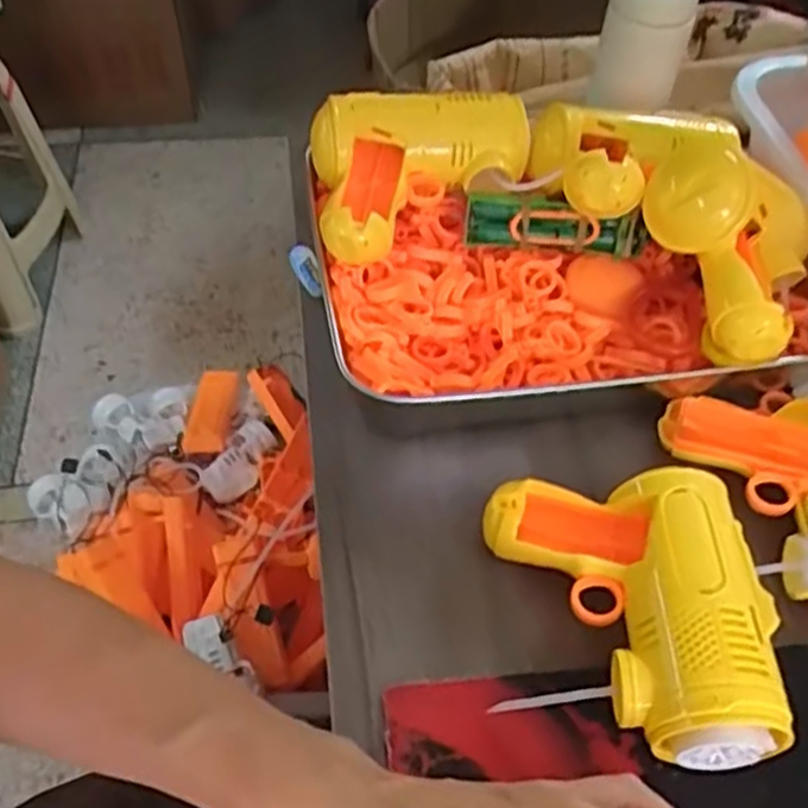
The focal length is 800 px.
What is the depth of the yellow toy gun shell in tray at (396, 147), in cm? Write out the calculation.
Edges: (309, 150), (530, 150)
Physical size: about 13.3 cm
Size in pixels = 530 - 309 = 221 px
Depth = focal length * physical size / size in pixels = 800 * 13.3 / 221 = 48.1 cm
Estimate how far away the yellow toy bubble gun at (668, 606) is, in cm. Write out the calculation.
Edges: (493, 493), (793, 742)
Physical size: about 17.9 cm
Size in pixels = sqrt((793 - 493)^2 + (742 - 493)^2) = 390 px
Depth = focal length * physical size / size in pixels = 800 * 17.9 / 390 = 36.7 cm
